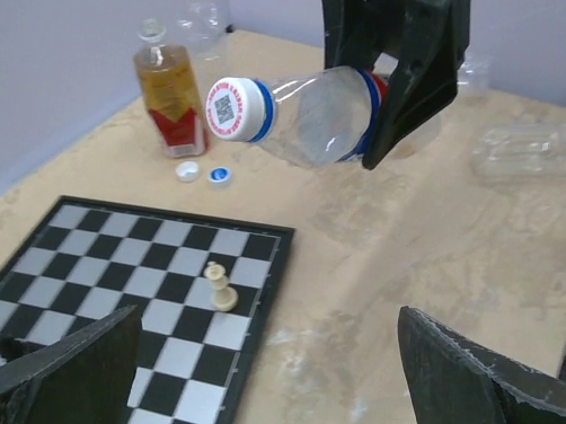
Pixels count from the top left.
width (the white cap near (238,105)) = 3.3 centimeters
